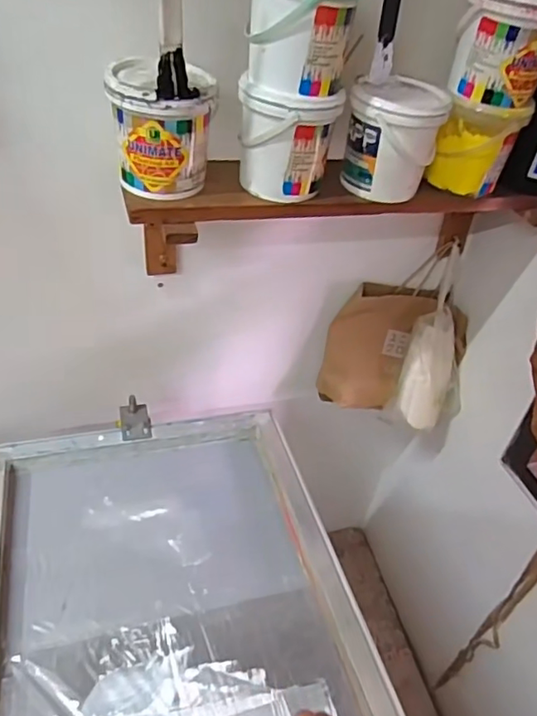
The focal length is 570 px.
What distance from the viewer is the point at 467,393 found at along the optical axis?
1141 millimetres

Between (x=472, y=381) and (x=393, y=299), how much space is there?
0.755 ft

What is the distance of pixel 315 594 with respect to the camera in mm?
745

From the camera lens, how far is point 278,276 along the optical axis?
112.1 cm

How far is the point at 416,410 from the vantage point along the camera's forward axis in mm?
1144

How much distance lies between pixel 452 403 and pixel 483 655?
0.517 meters

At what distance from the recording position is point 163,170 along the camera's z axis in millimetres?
666

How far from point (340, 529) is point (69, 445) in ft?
3.128

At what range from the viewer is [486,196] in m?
0.811

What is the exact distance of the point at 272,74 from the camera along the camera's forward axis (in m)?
0.630

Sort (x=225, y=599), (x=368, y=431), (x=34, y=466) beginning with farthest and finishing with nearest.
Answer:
(x=368, y=431) → (x=34, y=466) → (x=225, y=599)

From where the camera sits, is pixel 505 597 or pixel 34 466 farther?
pixel 505 597

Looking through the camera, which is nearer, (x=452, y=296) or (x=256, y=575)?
(x=256, y=575)

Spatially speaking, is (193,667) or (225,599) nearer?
(193,667)

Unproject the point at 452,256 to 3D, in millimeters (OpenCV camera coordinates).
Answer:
(344, -190, 1065)

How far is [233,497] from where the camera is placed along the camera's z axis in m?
0.856

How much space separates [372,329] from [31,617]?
740 mm

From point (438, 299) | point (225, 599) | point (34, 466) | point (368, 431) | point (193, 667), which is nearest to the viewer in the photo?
point (193, 667)

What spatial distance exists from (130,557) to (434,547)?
0.830 m

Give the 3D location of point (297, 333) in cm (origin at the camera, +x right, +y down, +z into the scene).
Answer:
(6.1, -5.0, 117.3)

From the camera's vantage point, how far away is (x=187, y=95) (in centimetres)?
61.8

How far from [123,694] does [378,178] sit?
685 mm

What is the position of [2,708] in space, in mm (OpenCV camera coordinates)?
(-287, 379, 615)
